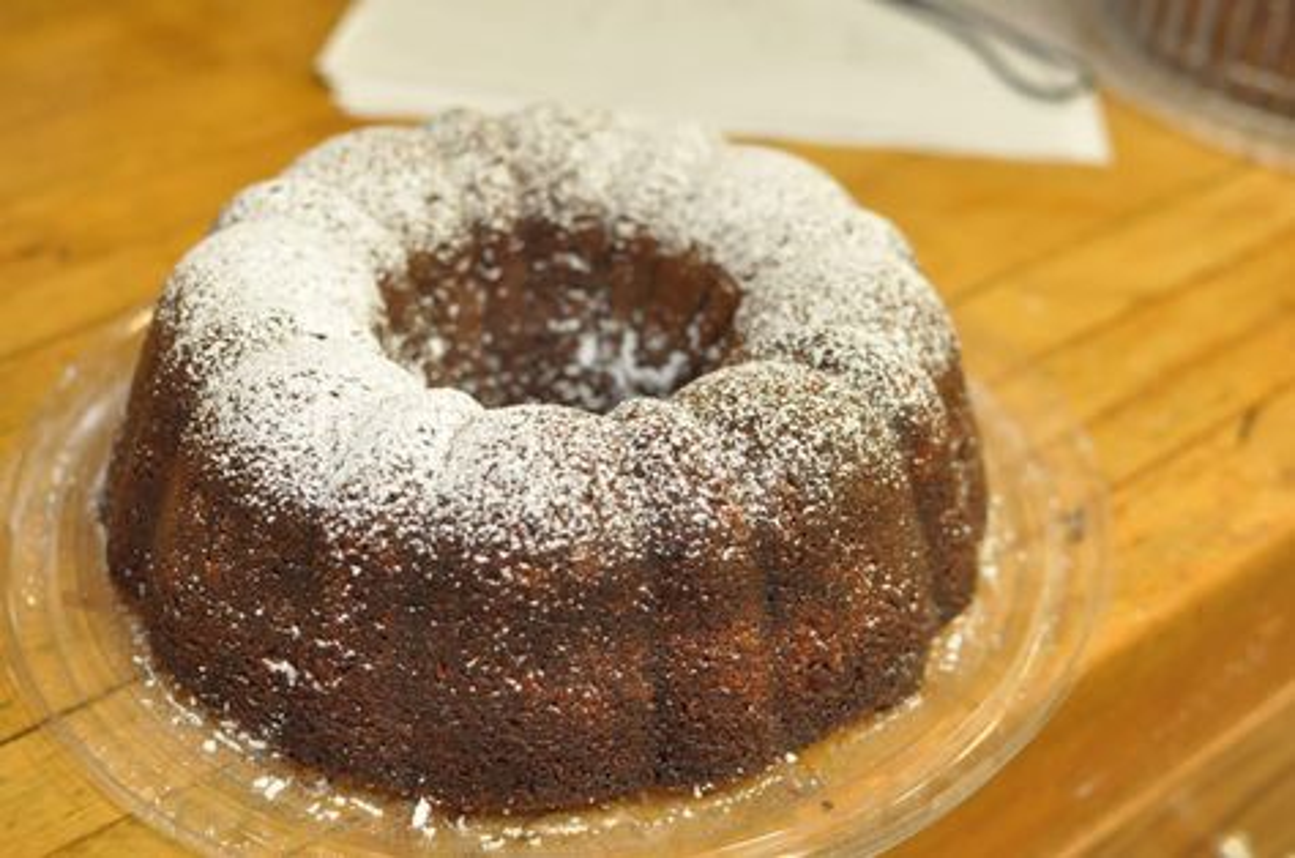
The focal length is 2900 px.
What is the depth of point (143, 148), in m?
1.123
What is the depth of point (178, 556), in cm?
82.6
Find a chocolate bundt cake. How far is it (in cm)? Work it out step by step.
Position in the image: (547, 463)
Edge pixels: (113, 471), (973, 454)
Apparent size = sqrt((973 - 113)^2 + (471 - 454)^2) = 860 px
Real size ≈ 24.5 cm
Distance from the camera = focal length * real size / apparent size = 2900 * 24.5 / 860 = 82.6 cm
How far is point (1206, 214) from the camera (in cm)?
113.6
